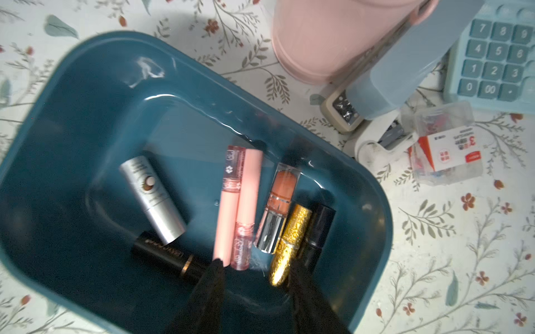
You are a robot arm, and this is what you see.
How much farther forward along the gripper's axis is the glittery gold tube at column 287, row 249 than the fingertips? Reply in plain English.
5.8 cm in the pointing direction.

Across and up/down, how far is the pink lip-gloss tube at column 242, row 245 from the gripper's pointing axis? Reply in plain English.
Move the gripper 1.7 cm to the left and 5.0 cm down.

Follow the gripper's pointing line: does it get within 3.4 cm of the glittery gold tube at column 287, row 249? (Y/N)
N

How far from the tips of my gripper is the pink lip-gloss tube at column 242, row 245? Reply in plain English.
My estimate: 7.9 cm.

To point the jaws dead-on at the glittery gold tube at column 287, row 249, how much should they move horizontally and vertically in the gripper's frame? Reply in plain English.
The in-plane displacement from the gripper axis to the glittery gold tube at column 287, row 249 amounts to 2.4 cm to the right and 5.4 cm down.

